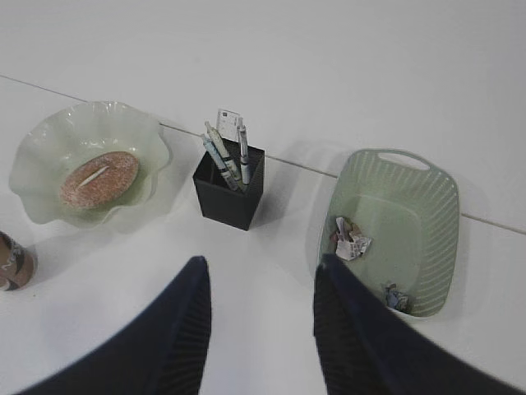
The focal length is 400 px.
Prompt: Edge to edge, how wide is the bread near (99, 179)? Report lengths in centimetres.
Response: Roughly 6.3 centimetres.

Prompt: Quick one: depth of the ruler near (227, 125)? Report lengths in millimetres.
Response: The camera is 523 millimetres from the ruler near (227, 125).

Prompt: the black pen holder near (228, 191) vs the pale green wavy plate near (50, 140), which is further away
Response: Probably the pale green wavy plate.

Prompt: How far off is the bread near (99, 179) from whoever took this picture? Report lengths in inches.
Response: The depth is 22.0 inches.

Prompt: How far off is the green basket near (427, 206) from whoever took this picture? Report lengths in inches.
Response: Close to 22.4 inches.

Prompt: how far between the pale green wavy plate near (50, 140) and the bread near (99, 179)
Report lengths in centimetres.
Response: Around 13.0 centimetres, point to point.

